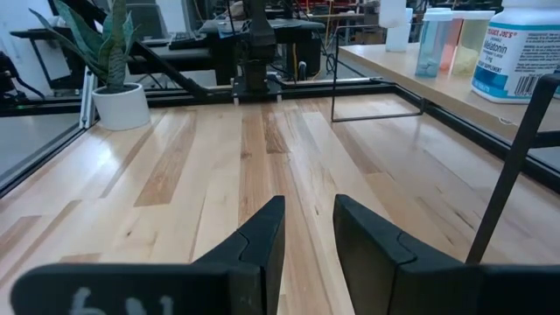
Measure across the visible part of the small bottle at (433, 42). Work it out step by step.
Actual size ≈ 2.4 cm
Edge pixels: (420, 41), (444, 44)
Size in the image = √((444 − 420)² + (44 − 41)²) = 24 px
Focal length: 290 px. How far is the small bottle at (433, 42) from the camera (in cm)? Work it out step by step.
Depth = focal length × actual size ÷ size in the image = 290 × 2.4 ÷ 24 = 29.0 cm
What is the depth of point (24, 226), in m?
0.335
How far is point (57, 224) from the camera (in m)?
0.337
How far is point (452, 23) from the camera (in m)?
0.295
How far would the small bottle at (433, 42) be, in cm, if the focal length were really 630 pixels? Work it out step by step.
Depth = focal length × actual size ÷ size in the image = 630 × 2.4 ÷ 24 = 63.0 cm
